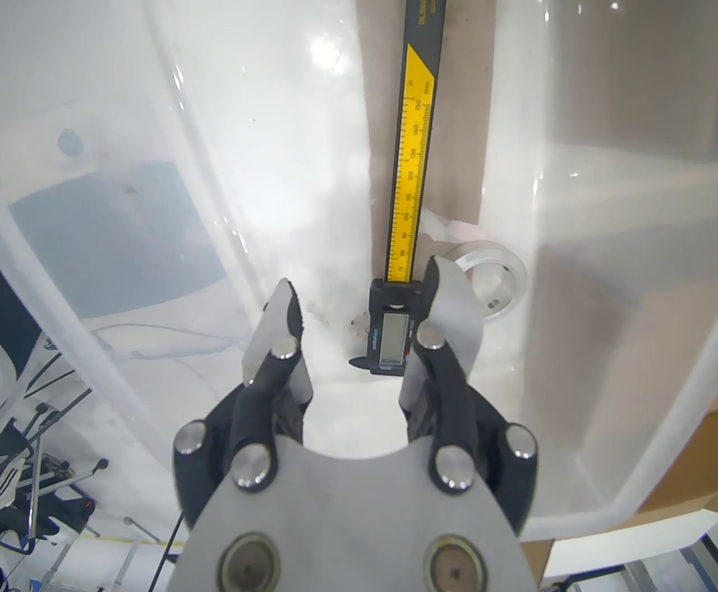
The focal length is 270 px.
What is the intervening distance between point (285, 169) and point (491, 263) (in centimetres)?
12.6

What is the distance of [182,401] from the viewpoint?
9.27 inches

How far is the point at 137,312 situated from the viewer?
189 mm

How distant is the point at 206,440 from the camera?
2.58 inches

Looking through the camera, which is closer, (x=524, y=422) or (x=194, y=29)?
(x=194, y=29)

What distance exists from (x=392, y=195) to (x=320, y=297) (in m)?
0.08

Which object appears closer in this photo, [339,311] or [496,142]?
[496,142]

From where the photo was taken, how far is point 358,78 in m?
0.12

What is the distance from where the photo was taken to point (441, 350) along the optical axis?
0.279 feet

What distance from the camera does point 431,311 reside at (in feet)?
0.32

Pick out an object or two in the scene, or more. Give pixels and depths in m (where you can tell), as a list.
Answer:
- digital caliper [413, 169]: 0.127 m
- metal ring [505, 281]

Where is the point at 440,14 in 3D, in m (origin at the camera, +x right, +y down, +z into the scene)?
(0.033, -0.108, 0.100)

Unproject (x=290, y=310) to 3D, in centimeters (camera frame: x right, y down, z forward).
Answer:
(-2.6, 1.0, 10.6)

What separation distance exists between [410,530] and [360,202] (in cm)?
13.2

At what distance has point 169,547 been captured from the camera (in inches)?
75.12

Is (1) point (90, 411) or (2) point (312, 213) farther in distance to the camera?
(1) point (90, 411)

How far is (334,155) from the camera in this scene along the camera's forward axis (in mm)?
134

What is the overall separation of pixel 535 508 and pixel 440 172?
173 mm
